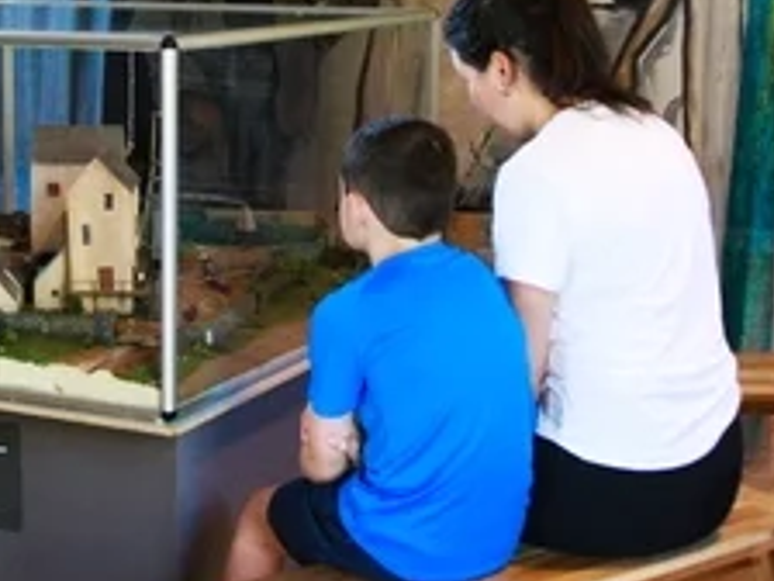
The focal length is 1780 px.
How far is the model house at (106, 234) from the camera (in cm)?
266.4
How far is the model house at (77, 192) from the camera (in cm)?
280.7
